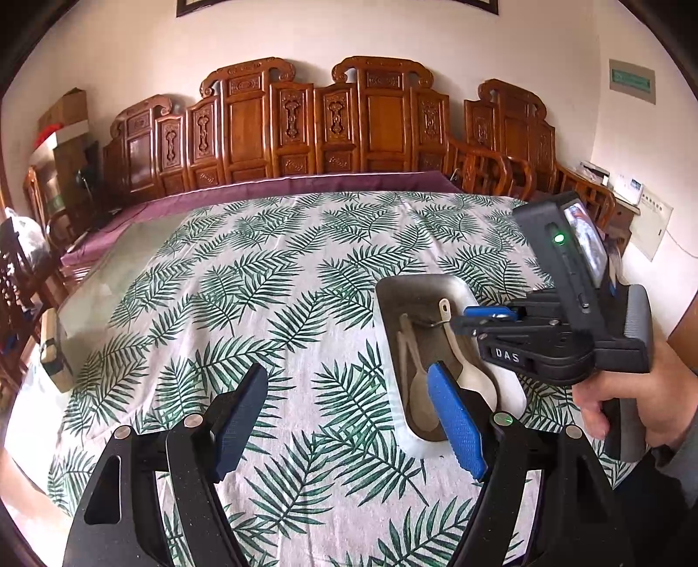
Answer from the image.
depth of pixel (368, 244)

0.492 m

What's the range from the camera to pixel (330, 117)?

1.109 m

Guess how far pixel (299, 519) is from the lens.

0.169 m

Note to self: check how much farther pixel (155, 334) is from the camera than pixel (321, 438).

0.089 m

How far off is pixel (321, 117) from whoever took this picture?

1.105 m

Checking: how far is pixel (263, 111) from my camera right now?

1.060 m

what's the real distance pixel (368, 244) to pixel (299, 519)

0.440 m

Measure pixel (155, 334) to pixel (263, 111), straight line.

1.236 m

